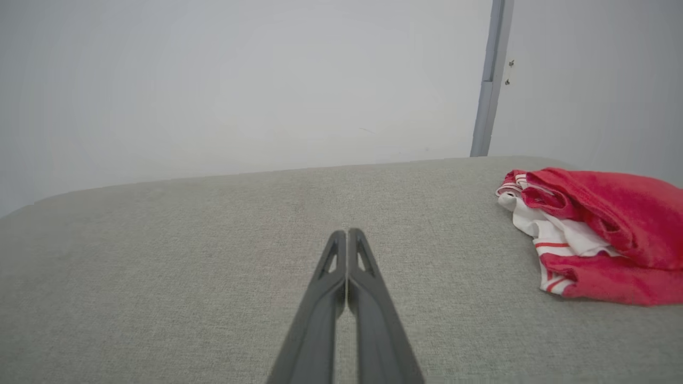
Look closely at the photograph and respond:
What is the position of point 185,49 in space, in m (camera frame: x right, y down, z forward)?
(-0.315, -0.289, 0.527)

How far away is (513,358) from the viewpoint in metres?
0.170

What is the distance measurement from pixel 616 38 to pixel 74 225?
1.063m

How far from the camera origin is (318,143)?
0.627 m

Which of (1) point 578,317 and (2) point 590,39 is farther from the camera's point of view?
(2) point 590,39

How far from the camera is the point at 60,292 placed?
255mm

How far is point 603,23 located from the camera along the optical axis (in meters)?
0.526

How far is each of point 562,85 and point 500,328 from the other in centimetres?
66.7

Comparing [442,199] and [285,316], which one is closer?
[285,316]

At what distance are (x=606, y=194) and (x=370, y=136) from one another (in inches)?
17.08

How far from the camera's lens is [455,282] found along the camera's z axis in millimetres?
220

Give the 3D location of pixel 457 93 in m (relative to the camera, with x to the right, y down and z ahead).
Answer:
(0.246, -0.211, 0.561)

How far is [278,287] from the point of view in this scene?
9.14 inches

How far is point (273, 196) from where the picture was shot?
0.363 m

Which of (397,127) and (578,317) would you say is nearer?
(578,317)

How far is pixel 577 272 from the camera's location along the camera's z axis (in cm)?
19.3

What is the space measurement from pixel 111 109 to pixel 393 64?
25.23 inches

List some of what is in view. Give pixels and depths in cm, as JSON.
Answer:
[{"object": "garment", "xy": [603, 230], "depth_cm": 20.5}]
